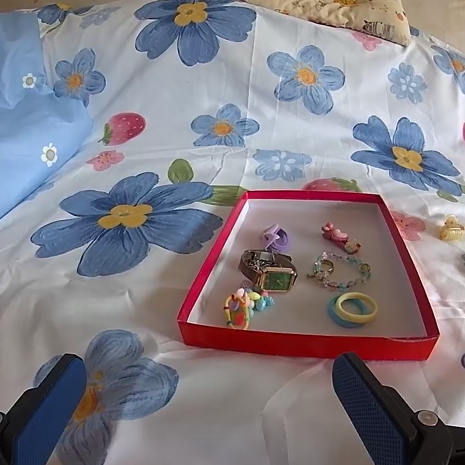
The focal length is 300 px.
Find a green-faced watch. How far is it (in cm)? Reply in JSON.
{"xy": [270, 271], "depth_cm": 27.9}
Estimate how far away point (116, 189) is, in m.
0.508
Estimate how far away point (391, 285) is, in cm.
27.0
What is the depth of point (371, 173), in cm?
50.1
